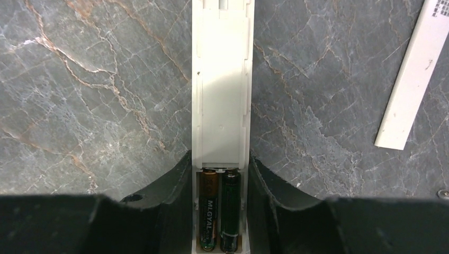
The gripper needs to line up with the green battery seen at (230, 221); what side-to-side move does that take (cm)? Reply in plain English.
About 0.5cm right, I think.
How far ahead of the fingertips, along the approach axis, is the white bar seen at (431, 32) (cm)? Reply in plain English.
Something like 7.8cm.
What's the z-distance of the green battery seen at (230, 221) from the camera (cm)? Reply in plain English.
Around 11.0cm.
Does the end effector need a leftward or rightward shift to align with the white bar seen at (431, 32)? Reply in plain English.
I'd say right.
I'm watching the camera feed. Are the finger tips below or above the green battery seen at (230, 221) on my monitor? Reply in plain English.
In the photo, the finger tips are above the green battery seen at (230, 221).
